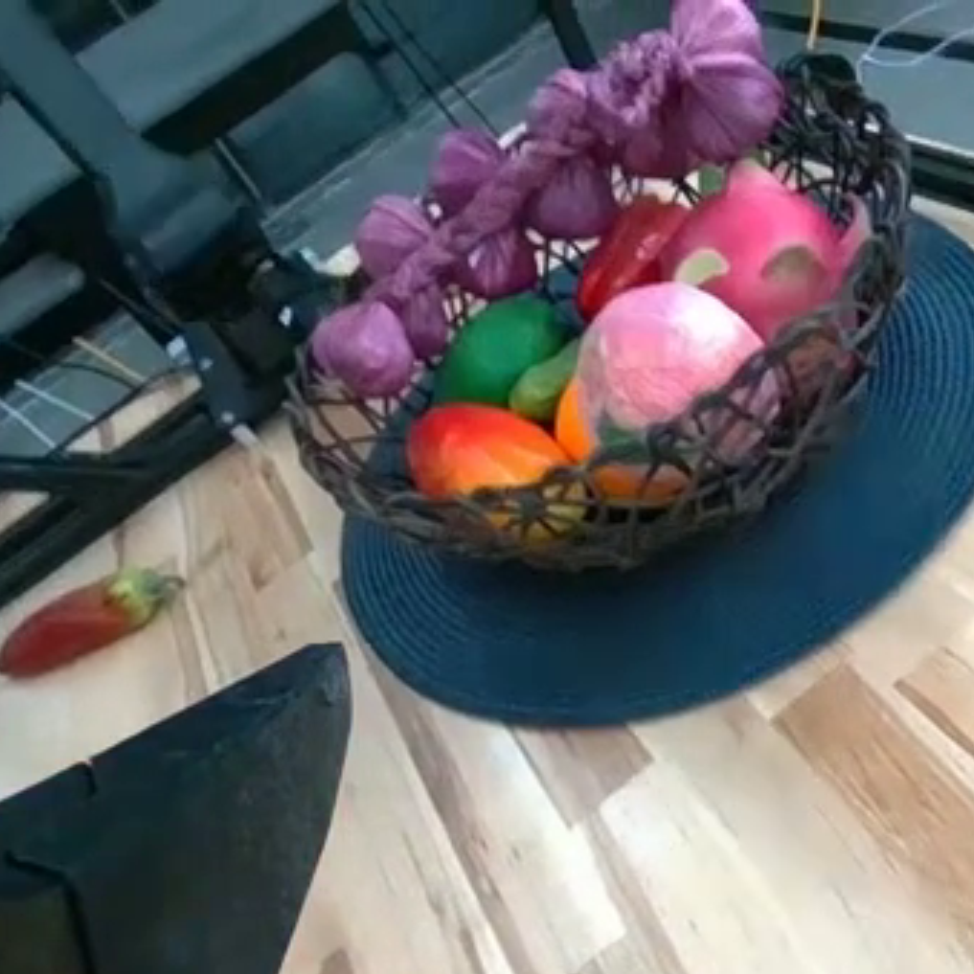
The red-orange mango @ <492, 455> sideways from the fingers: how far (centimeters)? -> left 5.7
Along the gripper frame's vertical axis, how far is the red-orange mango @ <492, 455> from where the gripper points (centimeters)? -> down 6.6
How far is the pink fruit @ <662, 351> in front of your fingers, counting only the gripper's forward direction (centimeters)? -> 24.0
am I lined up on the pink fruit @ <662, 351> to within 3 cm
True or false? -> true
